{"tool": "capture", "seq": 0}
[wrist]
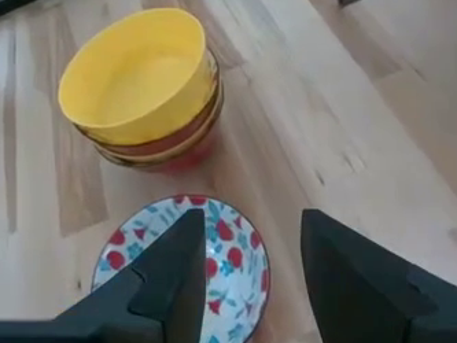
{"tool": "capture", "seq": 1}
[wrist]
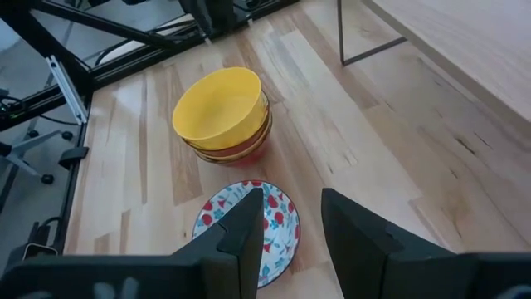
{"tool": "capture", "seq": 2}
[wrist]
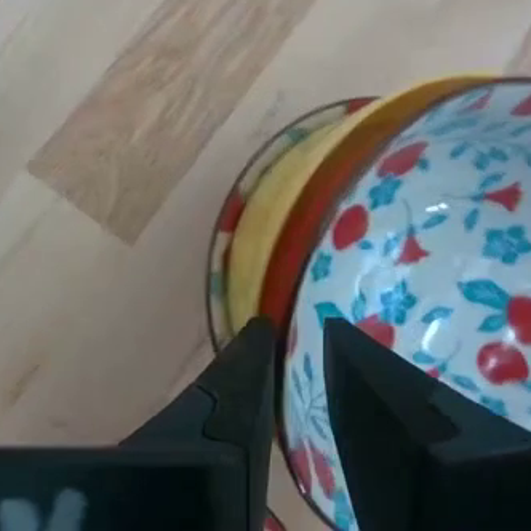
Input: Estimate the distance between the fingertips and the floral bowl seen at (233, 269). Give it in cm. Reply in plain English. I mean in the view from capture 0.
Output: Around 21.7 centimetres to the floral bowl seen at (233, 269).
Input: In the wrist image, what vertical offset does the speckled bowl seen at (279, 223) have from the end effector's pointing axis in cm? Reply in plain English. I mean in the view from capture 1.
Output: That's 13.2 centimetres down, gripper frame.
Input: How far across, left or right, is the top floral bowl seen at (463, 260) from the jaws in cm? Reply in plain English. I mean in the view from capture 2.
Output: That's 6.0 centimetres to the right.
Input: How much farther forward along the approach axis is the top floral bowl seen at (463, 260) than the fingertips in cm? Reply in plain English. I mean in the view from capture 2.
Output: The top floral bowl seen at (463, 260): 6.4 centimetres.
